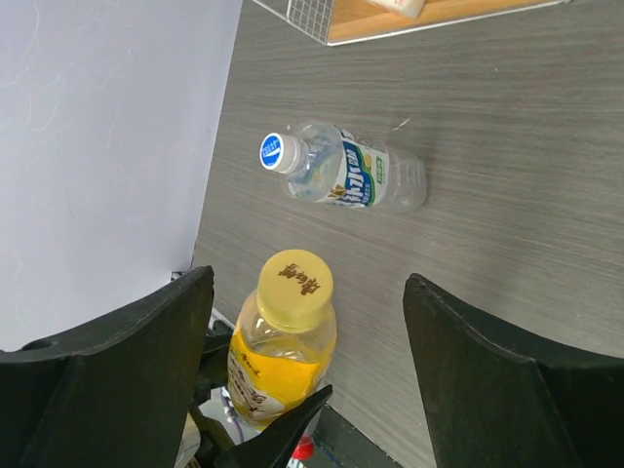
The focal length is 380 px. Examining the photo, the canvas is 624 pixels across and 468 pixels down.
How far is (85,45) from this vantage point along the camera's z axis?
62.3cm

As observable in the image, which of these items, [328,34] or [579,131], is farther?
[328,34]

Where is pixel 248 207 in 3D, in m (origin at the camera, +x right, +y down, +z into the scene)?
(-0.113, -0.046, 0.664)

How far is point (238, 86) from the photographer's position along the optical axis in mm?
706

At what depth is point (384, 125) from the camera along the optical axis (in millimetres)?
467

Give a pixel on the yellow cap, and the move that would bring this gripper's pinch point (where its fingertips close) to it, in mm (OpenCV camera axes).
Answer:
(292,276), offset (-5, -1, 0)

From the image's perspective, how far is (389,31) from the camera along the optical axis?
1.525 feet

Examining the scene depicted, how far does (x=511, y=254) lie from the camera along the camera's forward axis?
14.06 inches

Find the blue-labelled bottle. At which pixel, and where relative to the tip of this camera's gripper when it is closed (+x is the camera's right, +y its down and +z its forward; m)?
(347, 178), offset (0.032, -0.065, 0.178)

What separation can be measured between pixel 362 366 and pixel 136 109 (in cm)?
59.9

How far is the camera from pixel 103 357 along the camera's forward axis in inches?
2.85

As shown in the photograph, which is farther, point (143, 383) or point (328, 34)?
point (328, 34)

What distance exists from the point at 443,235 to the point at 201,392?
0.280 metres

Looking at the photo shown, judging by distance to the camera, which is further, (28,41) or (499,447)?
(28,41)

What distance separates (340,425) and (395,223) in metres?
0.271

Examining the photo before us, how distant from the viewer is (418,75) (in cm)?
43.7

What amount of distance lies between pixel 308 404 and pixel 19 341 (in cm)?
69.8

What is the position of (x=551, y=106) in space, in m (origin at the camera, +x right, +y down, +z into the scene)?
(0.214, -0.114, 0.339)

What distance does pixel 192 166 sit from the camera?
0.805 meters
